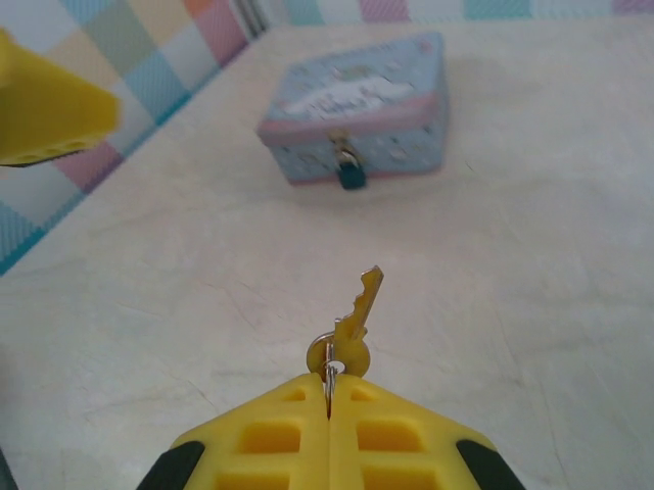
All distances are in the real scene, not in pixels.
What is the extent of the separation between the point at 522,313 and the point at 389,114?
0.19 m

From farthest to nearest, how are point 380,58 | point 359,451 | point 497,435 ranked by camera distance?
point 380,58 → point 497,435 → point 359,451

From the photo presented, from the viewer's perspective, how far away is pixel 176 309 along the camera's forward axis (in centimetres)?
39.7

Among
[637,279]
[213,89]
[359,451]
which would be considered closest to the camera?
[359,451]

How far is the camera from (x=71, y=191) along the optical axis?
2.140 feet

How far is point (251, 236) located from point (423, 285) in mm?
191

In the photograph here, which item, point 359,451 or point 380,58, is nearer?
point 359,451

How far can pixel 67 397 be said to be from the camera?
0.38 m

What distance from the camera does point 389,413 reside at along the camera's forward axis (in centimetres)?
7.2

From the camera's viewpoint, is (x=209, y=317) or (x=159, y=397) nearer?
(x=159, y=397)

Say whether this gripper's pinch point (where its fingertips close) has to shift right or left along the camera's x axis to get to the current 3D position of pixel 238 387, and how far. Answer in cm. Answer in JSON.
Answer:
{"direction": "left", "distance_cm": 6.9}

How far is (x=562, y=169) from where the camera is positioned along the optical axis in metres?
0.34

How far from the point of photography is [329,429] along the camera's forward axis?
68mm

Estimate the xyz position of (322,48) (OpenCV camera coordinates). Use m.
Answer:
(0.000, -0.312, 0.629)

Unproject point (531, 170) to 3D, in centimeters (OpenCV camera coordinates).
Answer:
(18.2, -6.5, 34.6)

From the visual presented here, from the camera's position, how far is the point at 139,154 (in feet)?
2.07

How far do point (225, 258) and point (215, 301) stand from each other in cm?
5.1

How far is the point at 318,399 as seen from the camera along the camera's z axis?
7.8 centimetres

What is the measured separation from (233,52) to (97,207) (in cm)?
42.8

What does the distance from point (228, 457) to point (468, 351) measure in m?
0.25

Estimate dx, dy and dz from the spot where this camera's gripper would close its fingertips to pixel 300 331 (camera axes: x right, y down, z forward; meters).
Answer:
(-0.019, 0.035, 0.239)

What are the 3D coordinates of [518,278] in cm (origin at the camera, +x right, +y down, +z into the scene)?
(14.4, 2.3, 29.3)

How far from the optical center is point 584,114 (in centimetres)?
36.2

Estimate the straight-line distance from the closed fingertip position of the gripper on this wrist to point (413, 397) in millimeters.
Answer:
198

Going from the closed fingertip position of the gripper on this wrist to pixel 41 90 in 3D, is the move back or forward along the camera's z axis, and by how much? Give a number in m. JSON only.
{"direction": "forward", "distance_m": 0.084}

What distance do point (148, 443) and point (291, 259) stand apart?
0.19m

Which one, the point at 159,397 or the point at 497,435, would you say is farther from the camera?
the point at 159,397
